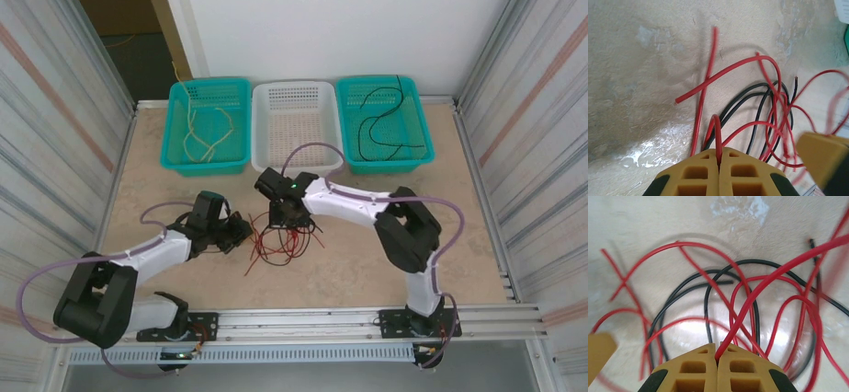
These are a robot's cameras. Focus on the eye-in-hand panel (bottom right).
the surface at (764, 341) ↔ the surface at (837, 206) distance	0.11 m.
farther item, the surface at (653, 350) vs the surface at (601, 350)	The surface at (653, 350).
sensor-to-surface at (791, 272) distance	0.12 m.
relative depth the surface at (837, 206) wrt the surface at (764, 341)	-0.03 m.
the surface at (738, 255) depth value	0.12 m.
